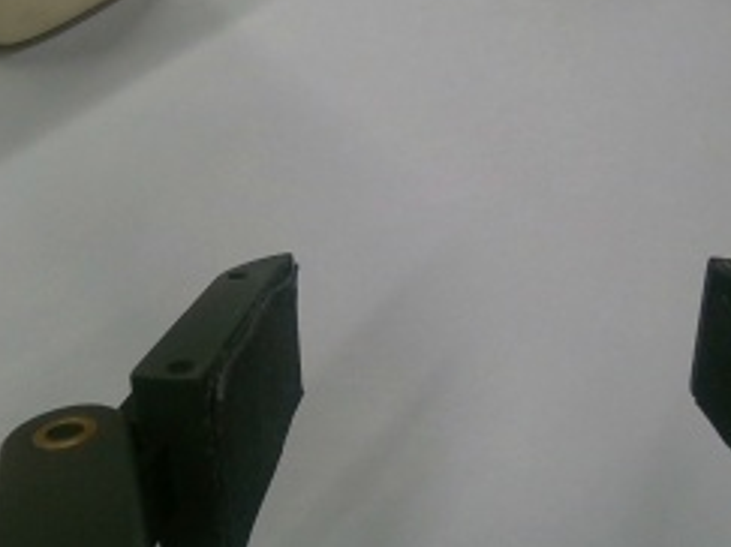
Next: depth of point (x=245, y=202) minus depth of point (x=669, y=521). -> The gap is 0.037 m.
What depth would a depth sensor at the camera report for point (x=91, y=139)? -> Maybe 0.201 m.
Which one is closer to the lens, point (x=200, y=461) or point (x=609, y=139), in this image? -> Point (x=200, y=461) is nearer.
